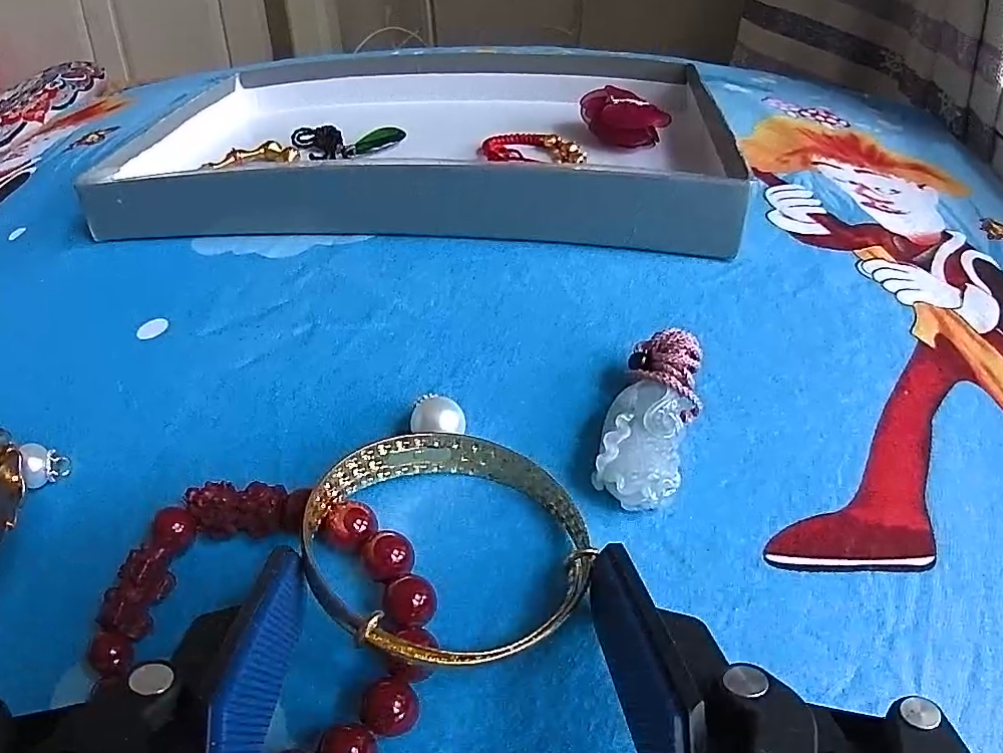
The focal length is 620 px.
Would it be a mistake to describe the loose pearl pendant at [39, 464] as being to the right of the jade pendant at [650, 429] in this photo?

yes

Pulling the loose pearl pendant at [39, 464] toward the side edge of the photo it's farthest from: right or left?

right

